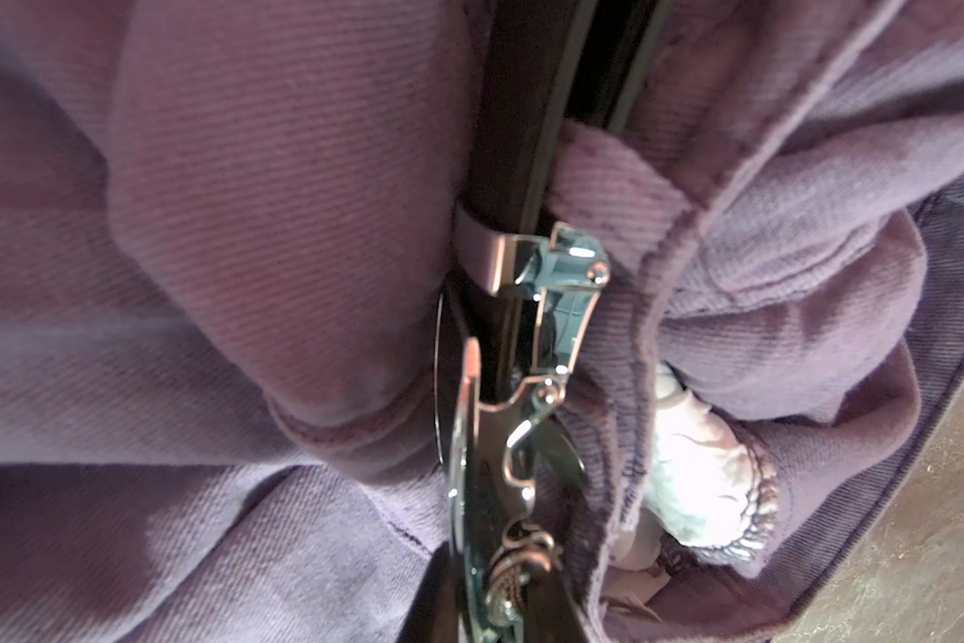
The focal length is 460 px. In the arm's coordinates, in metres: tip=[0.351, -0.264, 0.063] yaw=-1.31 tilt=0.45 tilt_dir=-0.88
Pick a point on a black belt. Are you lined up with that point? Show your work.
Black belt: pixel (503, 562)
Where the gripper would land: (492, 564)
Offset right in the picture ≈ -0.003 m
Offset up in the picture ≈ 0.012 m
Picture right, in the arm's axes = (cos(yaw), sin(yaw)) = (cos(-1.31), sin(-1.31)) = (0.258, -0.966)
Picture up, in the arm's axes = (-sin(yaw), cos(yaw)) = (0.966, 0.258)
Move = offset right × picture right + offset up × picture up = -0.003 × (0.258, -0.966) + 0.012 × (0.966, 0.258) = (0.011, 0.006) m
New position = tip + move = (0.351, -0.264) + (0.011, 0.006) = (0.362, -0.258) m
Length of the move = √(0.011² + 0.006²) = 0.013 m
Lined up (within 0.02 m)? 0.013 < 0.02, so yes
